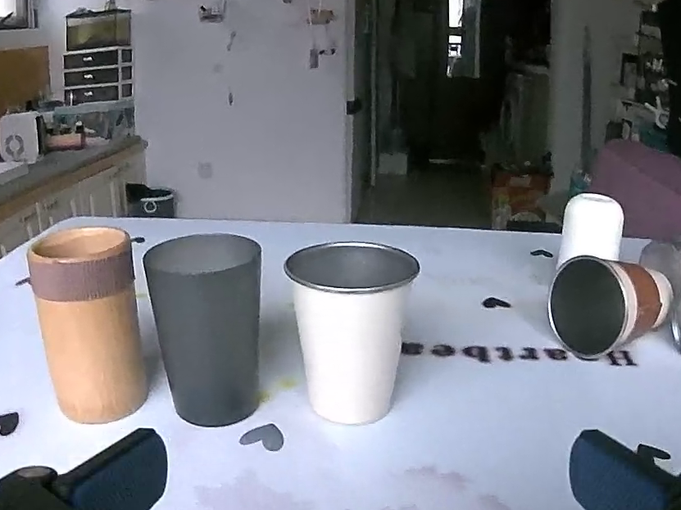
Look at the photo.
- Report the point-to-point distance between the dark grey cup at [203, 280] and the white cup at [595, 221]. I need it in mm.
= 375
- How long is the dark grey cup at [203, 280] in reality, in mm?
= 125
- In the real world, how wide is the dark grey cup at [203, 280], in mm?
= 63
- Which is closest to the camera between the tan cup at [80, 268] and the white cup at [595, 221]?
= tan cup
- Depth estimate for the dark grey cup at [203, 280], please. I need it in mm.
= 335
